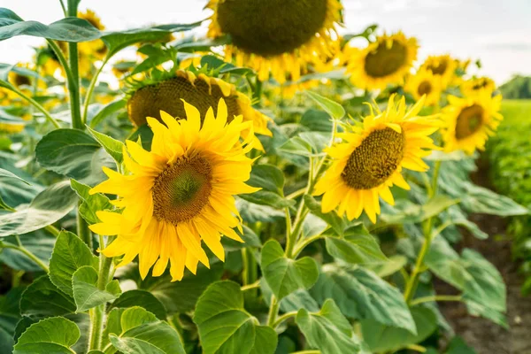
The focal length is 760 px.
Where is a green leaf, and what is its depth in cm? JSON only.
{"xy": [363, 296], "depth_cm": 112.7}
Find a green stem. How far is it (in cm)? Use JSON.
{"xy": [92, 88], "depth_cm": 98.9}
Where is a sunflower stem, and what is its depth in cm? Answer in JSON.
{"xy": [425, 244], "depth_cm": 159.3}
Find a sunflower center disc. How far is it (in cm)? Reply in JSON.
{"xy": [173, 102], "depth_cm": 92.4}
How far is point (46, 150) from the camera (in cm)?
87.9
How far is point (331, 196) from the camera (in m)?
0.923
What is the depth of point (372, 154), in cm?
91.3
